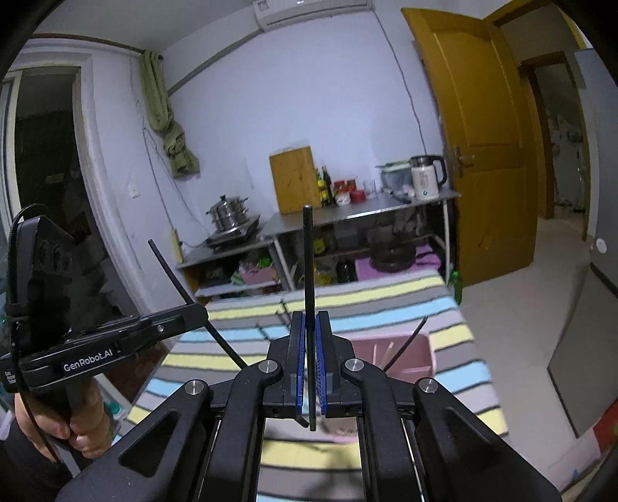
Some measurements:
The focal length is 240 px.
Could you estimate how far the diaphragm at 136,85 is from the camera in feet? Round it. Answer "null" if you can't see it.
null
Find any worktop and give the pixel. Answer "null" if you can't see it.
444,305
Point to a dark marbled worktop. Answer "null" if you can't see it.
null
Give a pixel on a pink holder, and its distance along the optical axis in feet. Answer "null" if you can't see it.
419,357, 1 foot
